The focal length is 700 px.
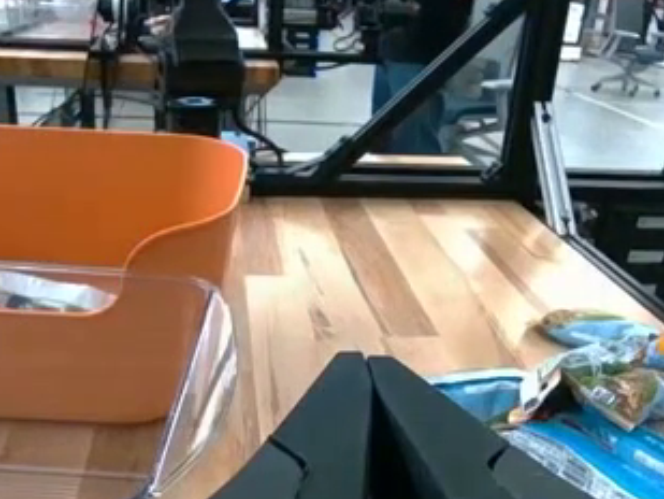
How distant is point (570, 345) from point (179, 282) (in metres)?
0.278

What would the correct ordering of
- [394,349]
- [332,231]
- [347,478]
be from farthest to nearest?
[332,231] → [394,349] → [347,478]

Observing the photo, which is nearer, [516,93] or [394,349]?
[394,349]

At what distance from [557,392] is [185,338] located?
0.195m

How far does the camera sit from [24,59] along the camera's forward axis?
963 mm

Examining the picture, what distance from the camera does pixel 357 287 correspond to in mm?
551

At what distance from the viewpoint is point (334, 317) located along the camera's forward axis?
1.643 ft

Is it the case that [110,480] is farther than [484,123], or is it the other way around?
[484,123]

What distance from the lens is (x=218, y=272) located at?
37.1cm

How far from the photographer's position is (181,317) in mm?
353

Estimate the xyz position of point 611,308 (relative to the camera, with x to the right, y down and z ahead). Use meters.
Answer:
(0.218, 0.046, 0.548)

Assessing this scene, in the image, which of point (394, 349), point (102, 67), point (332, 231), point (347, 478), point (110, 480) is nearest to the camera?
point (347, 478)

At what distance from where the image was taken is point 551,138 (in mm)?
740

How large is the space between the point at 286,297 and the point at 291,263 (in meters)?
0.067

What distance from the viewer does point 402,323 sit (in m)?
0.500

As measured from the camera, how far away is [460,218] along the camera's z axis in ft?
2.392

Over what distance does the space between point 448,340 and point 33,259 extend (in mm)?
313

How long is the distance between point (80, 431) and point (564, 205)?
51.1cm

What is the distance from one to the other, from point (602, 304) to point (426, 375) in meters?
0.199

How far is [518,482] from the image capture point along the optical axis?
65 millimetres

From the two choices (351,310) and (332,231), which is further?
(332,231)

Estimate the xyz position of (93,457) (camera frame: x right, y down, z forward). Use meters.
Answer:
(-0.124, 0.108, 0.354)

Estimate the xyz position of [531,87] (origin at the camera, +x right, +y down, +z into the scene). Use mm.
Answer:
(209, -170, 741)
